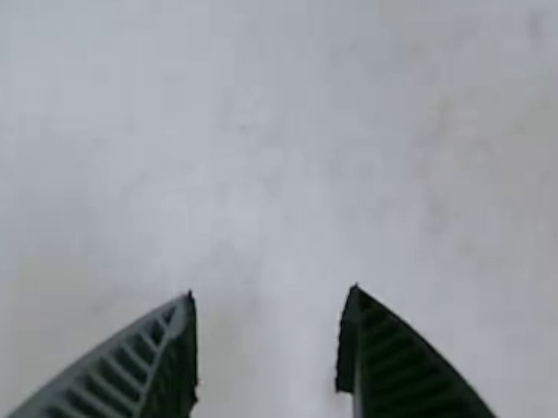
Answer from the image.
Prompt: Please report the distance between the lens and pixel (528, 242). A rough figure will do. Spell it out.
Response: one hundred ninety-one millimetres

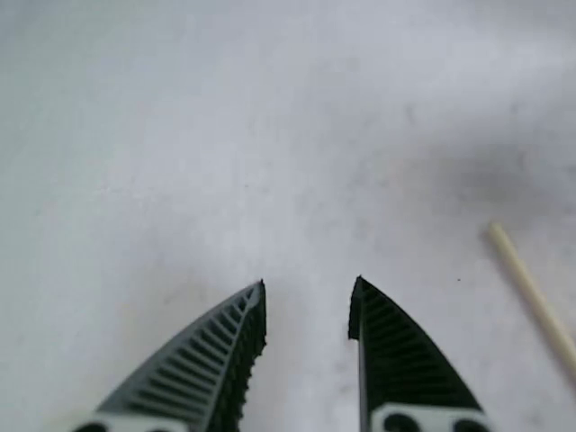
Prompt: Please report the distance between the lens and pixel (102, 382). A rough figure will do. Spell it out.
Response: one hundred ninety-five millimetres

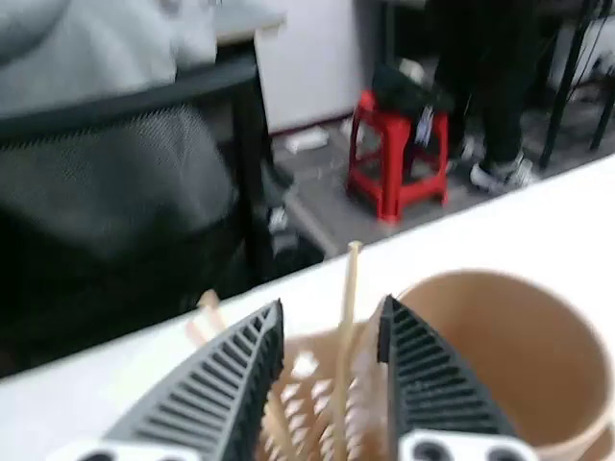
Prompt: Please report the distance between the lens and pixel (288, 86). A rough figure will do. Spell it out.
Response: one thousand nine hundred sixty-seven millimetres

